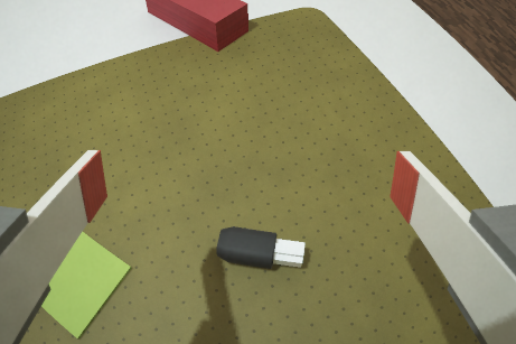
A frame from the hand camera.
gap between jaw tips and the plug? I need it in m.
Straight-line range from the fingertips to the plug: 0.077 meters.

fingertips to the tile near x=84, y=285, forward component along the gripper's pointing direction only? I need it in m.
Only counting the approach direction, the tile near x=84, y=285 is forward of the fingertip plane by 0.036 meters.

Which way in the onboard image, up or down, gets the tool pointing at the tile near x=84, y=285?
Going by the hand-eye camera, the hand must shift toward the tile near x=84, y=285 down.

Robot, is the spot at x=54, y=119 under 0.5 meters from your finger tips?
Yes

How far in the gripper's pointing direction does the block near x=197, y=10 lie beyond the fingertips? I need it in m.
The forward distance from the fingertips along the tool axis to the block near x=197, y=10 is 0.198 meters.

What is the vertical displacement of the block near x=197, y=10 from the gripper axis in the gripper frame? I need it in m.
The gripper's vertical error to the block near x=197, y=10, expressed in its own frame, is 0.049 meters up.

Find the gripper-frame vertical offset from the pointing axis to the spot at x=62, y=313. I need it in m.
In the gripper's frame, the spot at x=62, y=313 sits relative to its pointing line, up or down, at 0.094 meters down.

